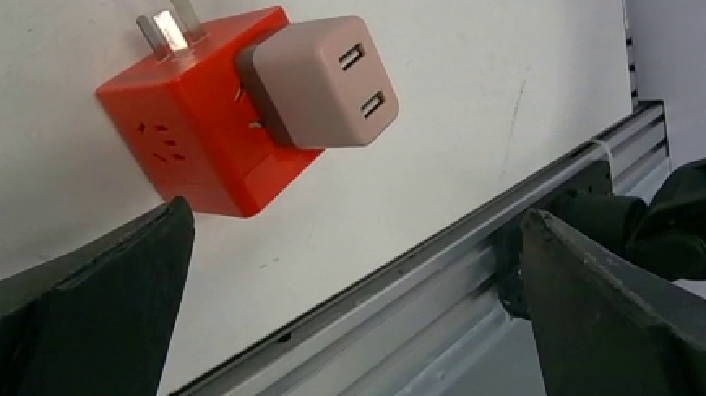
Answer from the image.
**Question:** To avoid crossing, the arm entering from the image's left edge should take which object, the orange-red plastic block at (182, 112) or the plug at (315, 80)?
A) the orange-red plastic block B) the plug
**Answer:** A

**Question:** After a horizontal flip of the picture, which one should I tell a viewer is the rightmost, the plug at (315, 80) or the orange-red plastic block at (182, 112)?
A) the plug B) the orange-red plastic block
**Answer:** B

